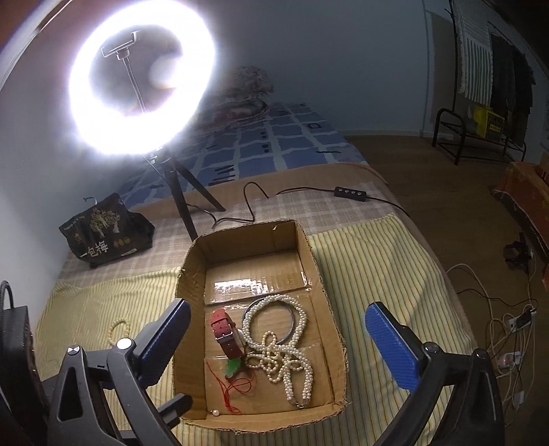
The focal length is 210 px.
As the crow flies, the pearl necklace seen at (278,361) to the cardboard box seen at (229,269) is 166mm.
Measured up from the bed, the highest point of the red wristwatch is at 54mm.
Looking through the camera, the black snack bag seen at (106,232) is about 353mm away.
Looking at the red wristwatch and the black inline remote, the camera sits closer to the red wristwatch.
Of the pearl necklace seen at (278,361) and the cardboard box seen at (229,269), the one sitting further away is the cardboard box.
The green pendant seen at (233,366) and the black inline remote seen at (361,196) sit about 382mm from each other.
